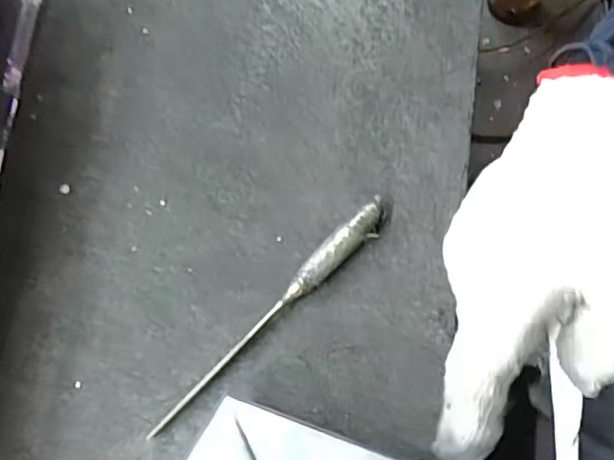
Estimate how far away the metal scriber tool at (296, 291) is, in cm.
32.6
